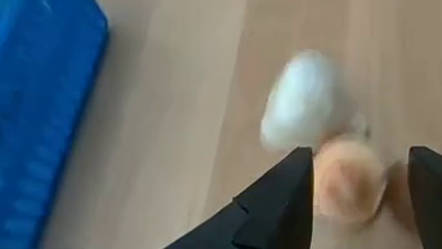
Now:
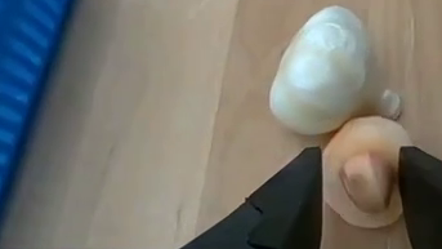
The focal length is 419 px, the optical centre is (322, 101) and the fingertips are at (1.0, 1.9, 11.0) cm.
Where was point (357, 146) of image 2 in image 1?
[333, 160]
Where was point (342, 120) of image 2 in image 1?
[316, 142]
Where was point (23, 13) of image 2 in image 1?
[68, 57]
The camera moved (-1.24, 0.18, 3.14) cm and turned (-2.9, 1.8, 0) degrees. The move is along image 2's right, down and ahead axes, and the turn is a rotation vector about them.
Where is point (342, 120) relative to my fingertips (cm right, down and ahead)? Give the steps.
Same point in image 1: (316, 142)
Lens distortion: small
With the camera's turn undone = (316, 142) rotated by (2.9, -1.8, 0) degrees = (303, 121)
Shift in x = 303 − 342 = -39 px
Pixels from centre = 303 − 322 = -19 px
Depth = (focal length × move right − pixels from centre × move ahead) / shift = (419 × (-1.24) − (-19) × 3.14) / (-39) = (-519.56 − (-59.66)) / (-39) = -459.9 / (-39) = 11.8 cm
Right of the camera = (x − centre x) × depth / focal length = (342 − 322) × 11.8 / 419 = 0.6 cm
Down from the camera = (y − centre y) × depth / focal length = (120 − 101) × 11.8 / 419 = 0.5 cm
From the fingertips = (right, down, depth) − fingertips = (0.6, 0.5, 11.8) − (1.0, 1.9, 11.0) = (-0.4, -1.4, 0.8) cm
Between the fingers? maybe
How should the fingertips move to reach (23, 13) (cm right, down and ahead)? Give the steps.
Same point in image 1: (68, 57)
Lens distortion: small
With the camera's turn undone = (68, 57) rotated by (2.9, -1.8, 0) degrees = (48, 34)
Shift in x = 48 − 23 = 25 px
Pixels from centre = 48 − 322 = -274 px
Depth = (focal length × move right − pixels from centre × move ahead) / shift = (419 × (-1.24) − (-274) × 3.14) / 25 = (-519.56 − (-860.36)) / 25 = 340.8 / 25 = 13.6 cm
Right of the camera = (x − centre x) × depth / focal length = (23 − 322) × 13.6 / 419 = -9.7 cm
Down from the camera = (y − centre y) × depth / focal length = (13 − 101) × 13.6 / 419 = -2.9 cm
From the fingertips = (right, down, depth) − fingertips = (-9.7, -2.9, 13.6) − (1.0, 1.9, 11.0) = (-10.7, -4.8, 2.6) cm
Between the fingers? no
